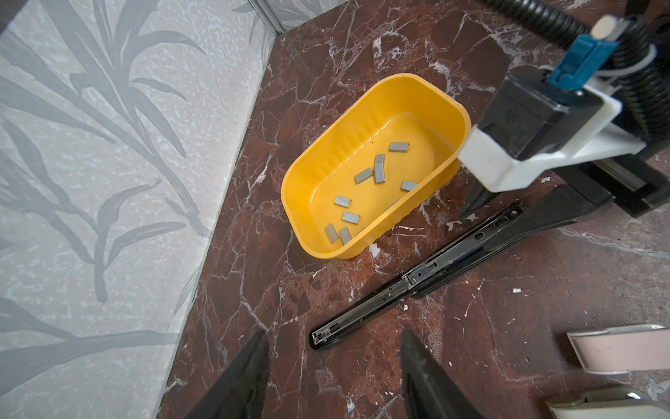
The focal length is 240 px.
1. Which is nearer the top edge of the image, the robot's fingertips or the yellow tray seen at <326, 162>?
the yellow tray seen at <326, 162>
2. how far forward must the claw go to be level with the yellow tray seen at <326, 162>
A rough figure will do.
32 cm
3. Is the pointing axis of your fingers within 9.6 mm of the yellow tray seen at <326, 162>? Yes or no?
no
